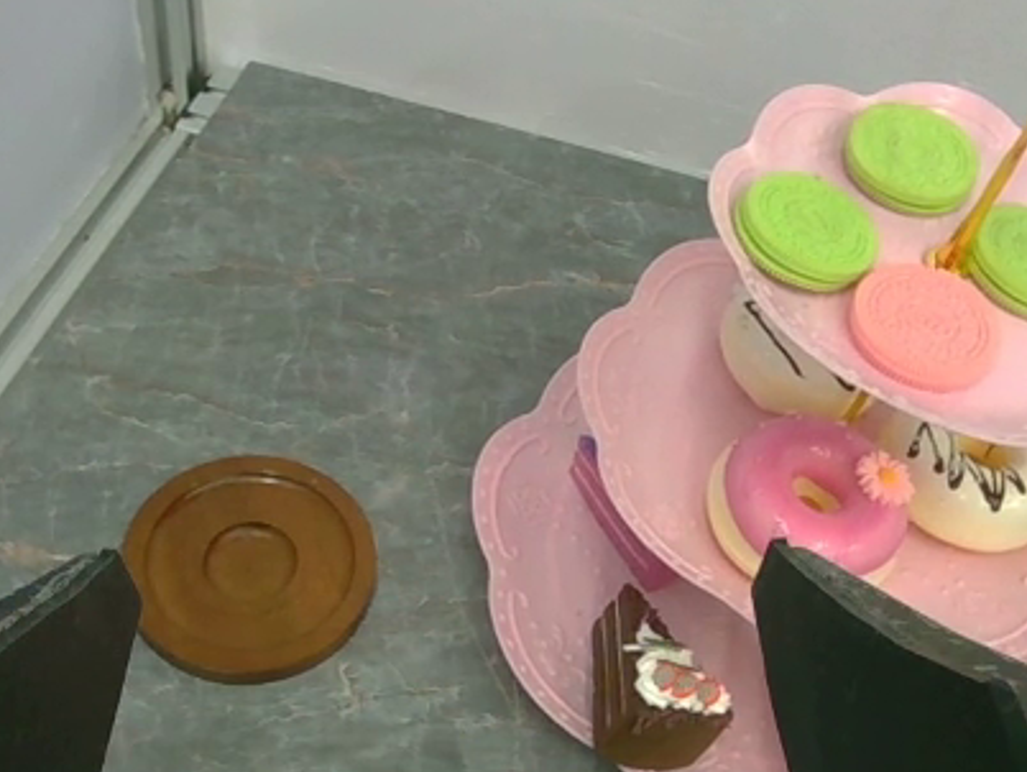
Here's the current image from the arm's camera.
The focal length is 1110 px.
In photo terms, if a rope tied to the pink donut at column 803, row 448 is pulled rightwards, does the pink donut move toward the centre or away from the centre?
away from the centre
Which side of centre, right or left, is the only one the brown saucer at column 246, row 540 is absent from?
right
